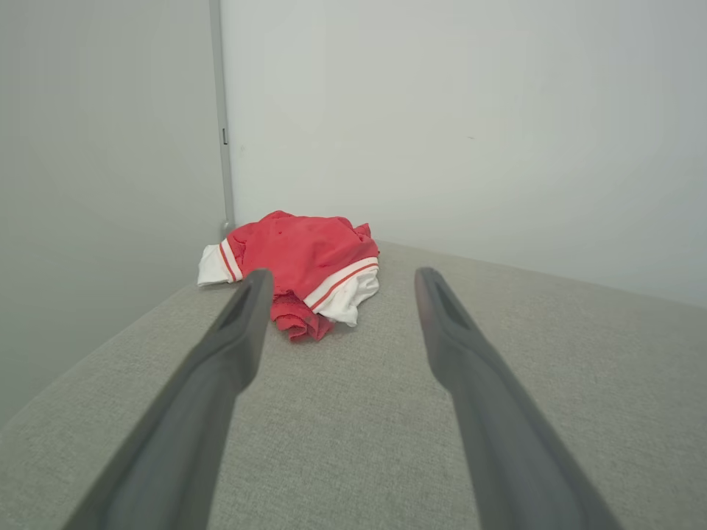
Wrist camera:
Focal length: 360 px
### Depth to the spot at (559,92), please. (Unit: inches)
The spot at (559,92) sits about 23.3 in away.

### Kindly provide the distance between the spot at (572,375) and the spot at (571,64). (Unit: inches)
It comes to 20.8 in.

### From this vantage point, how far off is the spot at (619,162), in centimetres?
60.0 cm or so.

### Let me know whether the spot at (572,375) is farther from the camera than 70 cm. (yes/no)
No

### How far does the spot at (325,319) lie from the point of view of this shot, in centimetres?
Close to 34.6 cm.

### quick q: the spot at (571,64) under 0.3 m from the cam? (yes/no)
No

